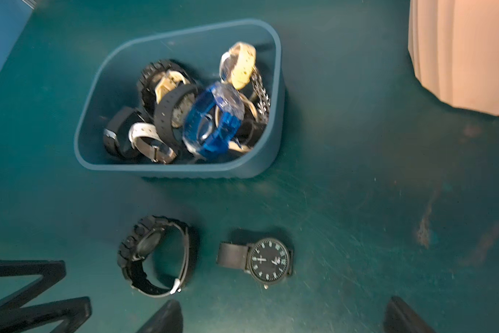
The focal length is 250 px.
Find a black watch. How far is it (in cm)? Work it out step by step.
Pixel: (263, 257)
Edge pixels: (229, 242), (291, 273)
Size in the image = sqrt((291 - 229)**2 + (273 - 242)**2) = 69 px
Actual size ~ 6.8 cm
Depth = focal length * actual size / size in the image = 250 * 6.8 / 69 = 24.6 cm
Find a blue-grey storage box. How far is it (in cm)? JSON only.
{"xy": [195, 46], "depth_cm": 30.2}
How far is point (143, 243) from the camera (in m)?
0.25
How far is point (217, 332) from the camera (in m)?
0.24
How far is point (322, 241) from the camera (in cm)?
24.5
